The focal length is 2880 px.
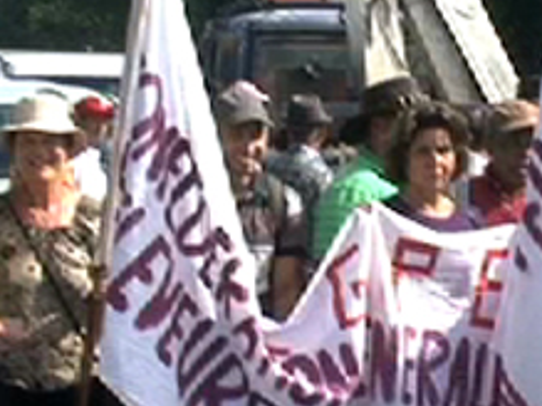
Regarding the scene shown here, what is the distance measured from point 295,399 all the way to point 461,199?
1433 millimetres

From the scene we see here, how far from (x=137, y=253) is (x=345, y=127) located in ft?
4.44

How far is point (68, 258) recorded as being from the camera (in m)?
8.58

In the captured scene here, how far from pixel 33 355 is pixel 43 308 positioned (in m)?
0.14

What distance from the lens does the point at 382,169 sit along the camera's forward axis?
924cm

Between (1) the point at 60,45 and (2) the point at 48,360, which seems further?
(1) the point at 60,45

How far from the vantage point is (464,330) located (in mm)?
8767

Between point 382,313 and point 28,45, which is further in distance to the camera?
point 28,45

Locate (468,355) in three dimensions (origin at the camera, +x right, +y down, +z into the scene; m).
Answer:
(0.60, 0.46, 8.74)

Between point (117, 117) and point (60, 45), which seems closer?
point (117, 117)

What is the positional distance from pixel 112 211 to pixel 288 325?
0.66 m

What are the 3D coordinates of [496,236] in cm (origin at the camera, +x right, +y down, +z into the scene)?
(69, 10, 882)

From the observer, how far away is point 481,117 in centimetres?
1042

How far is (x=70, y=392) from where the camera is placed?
8562 millimetres

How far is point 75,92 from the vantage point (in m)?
17.7

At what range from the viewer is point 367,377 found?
876 cm

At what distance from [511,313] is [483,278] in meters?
0.17

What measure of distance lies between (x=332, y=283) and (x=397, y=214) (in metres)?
0.32

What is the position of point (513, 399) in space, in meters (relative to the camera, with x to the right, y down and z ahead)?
(0.73, 0.59, 8.65)

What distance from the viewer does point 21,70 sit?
31243 mm

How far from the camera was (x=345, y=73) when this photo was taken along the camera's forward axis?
811 inches
